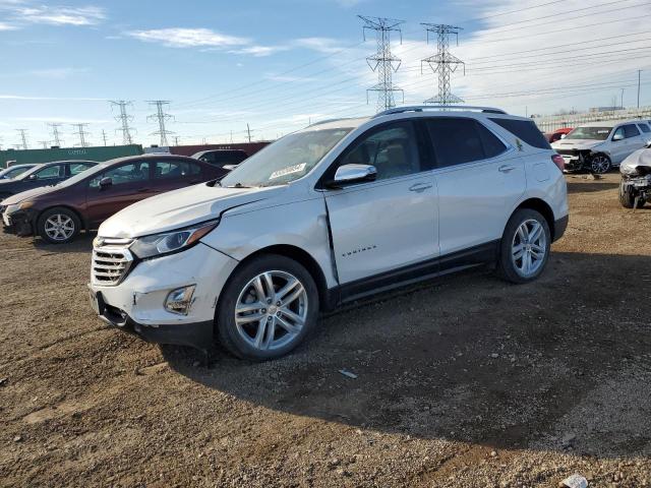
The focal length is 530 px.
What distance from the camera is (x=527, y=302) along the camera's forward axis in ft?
16.3

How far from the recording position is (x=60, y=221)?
32.0ft

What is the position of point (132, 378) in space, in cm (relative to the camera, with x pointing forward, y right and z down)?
(377, -138, 97)

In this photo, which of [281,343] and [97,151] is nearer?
[281,343]

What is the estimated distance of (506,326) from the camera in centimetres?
439

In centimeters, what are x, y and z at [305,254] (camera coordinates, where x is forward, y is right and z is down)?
(400, -15, 8)

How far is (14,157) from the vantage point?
1496 inches

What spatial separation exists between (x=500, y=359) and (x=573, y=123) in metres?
59.4

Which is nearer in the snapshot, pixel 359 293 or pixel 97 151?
pixel 359 293

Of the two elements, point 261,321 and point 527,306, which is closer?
point 261,321

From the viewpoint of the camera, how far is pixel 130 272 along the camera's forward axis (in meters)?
3.60

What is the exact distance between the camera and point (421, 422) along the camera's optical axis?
3.05 meters

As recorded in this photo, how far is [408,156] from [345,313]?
1552 millimetres

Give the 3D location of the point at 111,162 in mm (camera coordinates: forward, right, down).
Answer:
(10078, -4105, -1570)

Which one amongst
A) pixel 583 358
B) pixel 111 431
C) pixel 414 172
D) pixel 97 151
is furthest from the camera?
pixel 97 151

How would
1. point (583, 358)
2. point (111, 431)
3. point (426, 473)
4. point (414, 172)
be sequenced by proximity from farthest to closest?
point (414, 172) → point (583, 358) → point (111, 431) → point (426, 473)

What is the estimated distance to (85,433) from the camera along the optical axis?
3.09 m

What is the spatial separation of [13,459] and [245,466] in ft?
4.24

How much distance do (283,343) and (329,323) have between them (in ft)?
2.59

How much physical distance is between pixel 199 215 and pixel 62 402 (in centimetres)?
153

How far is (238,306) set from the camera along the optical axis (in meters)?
3.72

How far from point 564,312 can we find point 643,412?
1.69 meters

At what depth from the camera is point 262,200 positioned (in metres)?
3.87
